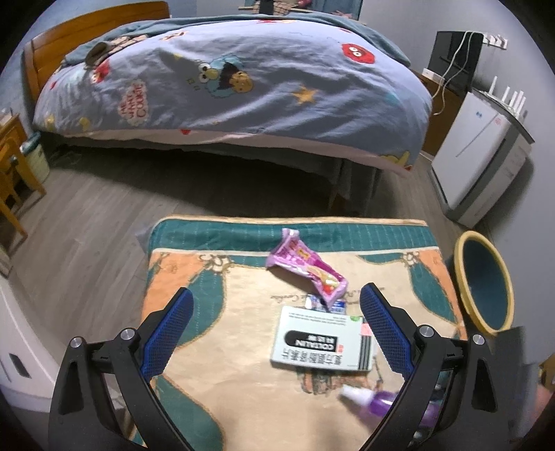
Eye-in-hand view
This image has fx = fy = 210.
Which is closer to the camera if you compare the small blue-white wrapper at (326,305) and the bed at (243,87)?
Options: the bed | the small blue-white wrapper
the small blue-white wrapper
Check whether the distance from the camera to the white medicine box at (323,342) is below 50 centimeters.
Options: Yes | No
Yes
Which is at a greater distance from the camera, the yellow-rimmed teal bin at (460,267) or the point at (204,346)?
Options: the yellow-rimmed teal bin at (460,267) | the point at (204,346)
the yellow-rimmed teal bin at (460,267)
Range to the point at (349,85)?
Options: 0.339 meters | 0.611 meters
0.339 meters
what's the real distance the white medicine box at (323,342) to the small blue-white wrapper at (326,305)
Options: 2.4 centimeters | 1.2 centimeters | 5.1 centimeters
5.1 centimeters
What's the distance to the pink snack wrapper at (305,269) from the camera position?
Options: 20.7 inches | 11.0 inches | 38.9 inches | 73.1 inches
11.0 inches
